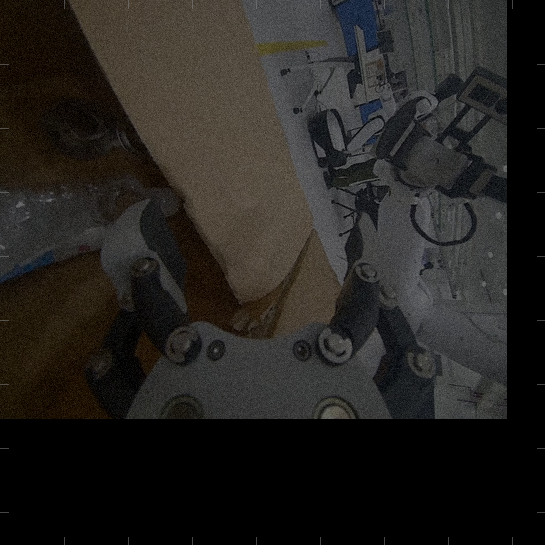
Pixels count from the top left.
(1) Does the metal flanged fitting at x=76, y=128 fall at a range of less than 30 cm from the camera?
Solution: yes
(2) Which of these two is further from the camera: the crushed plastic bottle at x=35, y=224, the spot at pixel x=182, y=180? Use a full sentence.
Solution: Of the pair the crushed plastic bottle at x=35, y=224 and the spot at pixel x=182, y=180, the one farther out is the crushed plastic bottle at x=35, y=224.
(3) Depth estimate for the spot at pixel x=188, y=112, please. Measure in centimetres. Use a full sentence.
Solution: From the viewpoint of this photo, the spot at pixel x=188, y=112 is 11.0 cm away.
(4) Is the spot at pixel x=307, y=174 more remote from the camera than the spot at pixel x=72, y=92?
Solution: yes
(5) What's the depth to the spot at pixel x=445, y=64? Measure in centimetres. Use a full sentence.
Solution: The spot at pixel x=445, y=64 appears at a camera distance of 444.7 cm.
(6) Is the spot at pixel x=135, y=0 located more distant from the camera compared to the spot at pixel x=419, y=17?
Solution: no
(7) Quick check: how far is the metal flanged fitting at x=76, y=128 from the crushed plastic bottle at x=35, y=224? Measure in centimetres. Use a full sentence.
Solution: The actual distance between the metal flanged fitting at x=76, y=128 and the crushed plastic bottle at x=35, y=224 is close to 8.7 cm.
